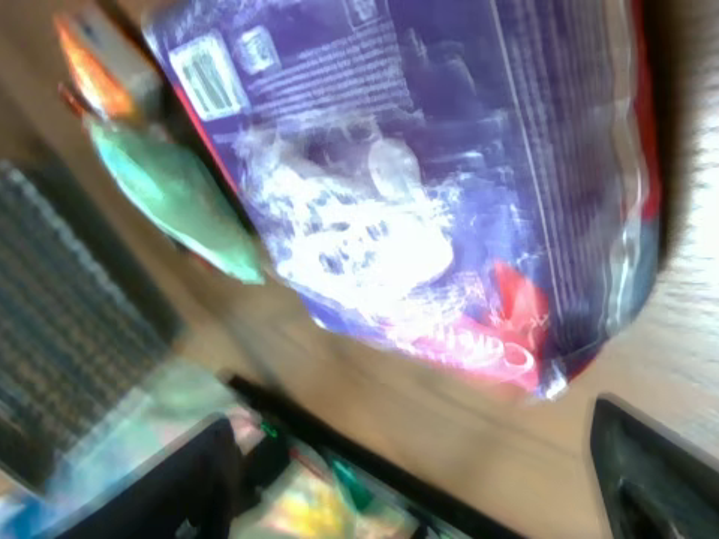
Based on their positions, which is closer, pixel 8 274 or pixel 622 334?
pixel 622 334

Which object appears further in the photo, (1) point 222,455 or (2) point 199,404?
(2) point 199,404

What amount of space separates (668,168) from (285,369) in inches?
18.06

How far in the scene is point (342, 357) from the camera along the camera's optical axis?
37.5 centimetres

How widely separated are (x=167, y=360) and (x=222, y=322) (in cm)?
22.0

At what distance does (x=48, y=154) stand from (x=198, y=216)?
0.55 metres

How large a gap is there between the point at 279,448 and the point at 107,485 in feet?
2.12

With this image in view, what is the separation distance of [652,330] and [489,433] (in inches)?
5.92

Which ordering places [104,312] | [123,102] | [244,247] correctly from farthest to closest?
[104,312] > [244,247] > [123,102]

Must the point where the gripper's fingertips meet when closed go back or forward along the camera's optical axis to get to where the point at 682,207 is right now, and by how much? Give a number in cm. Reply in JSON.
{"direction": "forward", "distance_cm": 2.2}

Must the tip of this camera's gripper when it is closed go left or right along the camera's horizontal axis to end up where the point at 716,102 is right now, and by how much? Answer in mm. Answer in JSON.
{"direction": "right", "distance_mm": 69}

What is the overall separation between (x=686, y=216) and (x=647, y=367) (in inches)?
2.52

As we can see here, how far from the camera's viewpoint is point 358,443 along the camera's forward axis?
1.662 ft

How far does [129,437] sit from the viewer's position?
1069 millimetres

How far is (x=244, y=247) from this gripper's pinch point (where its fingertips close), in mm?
248

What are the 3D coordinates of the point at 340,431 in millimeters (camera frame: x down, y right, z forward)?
(177, -19, 532)

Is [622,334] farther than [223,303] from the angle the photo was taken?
No

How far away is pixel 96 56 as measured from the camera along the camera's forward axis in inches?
10.55

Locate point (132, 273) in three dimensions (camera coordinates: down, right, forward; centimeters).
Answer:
(0.5, -32.6, 73.0)

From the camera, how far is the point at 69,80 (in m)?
0.42

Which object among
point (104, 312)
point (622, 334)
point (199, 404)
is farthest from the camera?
point (199, 404)

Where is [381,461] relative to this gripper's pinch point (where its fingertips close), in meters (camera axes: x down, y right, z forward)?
(0.159, 0.015, 0.394)

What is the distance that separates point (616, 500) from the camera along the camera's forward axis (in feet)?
0.26

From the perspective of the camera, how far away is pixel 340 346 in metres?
0.36

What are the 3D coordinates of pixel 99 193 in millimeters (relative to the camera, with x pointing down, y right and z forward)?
(-96, -328, 642)

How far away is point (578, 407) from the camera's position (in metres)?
0.20

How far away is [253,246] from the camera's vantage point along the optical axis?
334 mm
